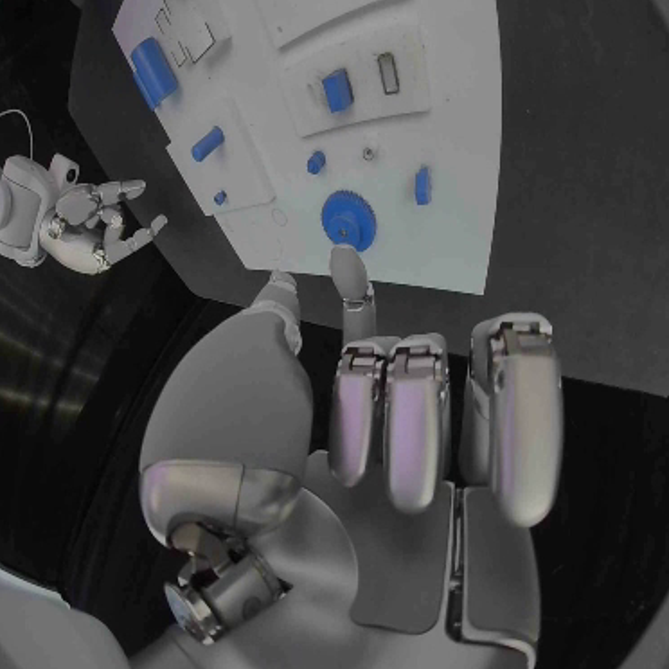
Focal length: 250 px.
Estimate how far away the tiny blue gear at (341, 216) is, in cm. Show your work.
True size: about 5.9 cm
Endpoints: (322, 211), (377, 228)
Size in pixels = sqrt((377 - 322)^2 + (228 - 211)^2) = 58 px
Depth = focal length * true size / size in pixels = 250 * 5.9 / 58 = 25.4 cm
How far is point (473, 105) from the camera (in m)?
0.128
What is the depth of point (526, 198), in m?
0.154
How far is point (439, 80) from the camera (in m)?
0.128
